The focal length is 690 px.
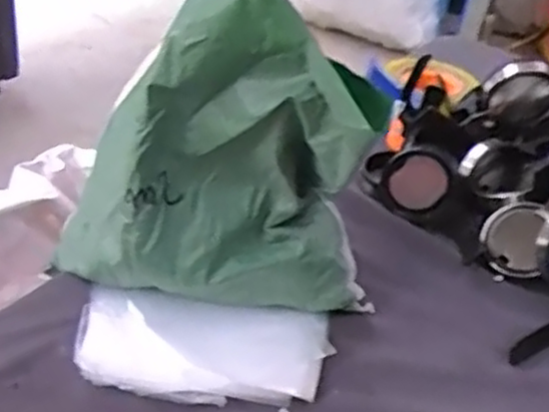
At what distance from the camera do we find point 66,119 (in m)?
1.783

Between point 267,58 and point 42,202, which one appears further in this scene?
point 42,202

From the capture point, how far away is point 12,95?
171.7cm

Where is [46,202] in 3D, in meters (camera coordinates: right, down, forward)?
(-0.251, -0.004, 0.746)

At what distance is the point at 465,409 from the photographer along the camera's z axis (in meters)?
0.538

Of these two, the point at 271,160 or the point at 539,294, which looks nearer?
the point at 271,160

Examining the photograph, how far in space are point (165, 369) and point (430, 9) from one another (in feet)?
6.081

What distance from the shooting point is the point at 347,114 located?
43.7 centimetres

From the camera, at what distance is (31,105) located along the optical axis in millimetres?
1751

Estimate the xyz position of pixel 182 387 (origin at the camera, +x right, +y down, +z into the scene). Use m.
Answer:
(-0.068, 0.135, 0.501)

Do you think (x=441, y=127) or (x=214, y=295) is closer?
(x=214, y=295)

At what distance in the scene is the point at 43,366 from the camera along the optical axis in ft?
1.661

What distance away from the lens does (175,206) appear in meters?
0.537

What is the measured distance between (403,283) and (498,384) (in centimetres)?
12.0

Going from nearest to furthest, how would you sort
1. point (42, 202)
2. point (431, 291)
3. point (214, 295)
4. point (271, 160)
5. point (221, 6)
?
1. point (221, 6)
2. point (271, 160)
3. point (214, 295)
4. point (431, 291)
5. point (42, 202)

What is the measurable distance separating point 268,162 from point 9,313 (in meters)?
0.243

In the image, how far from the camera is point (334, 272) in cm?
58.0

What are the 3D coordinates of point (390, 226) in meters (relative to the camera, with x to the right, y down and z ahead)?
(0.110, 0.021, 0.696)

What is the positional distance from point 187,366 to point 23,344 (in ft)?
0.434

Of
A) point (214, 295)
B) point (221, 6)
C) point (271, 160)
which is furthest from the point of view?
point (214, 295)

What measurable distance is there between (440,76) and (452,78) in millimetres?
51

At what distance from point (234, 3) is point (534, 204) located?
0.371 m

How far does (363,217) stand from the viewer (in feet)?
2.275
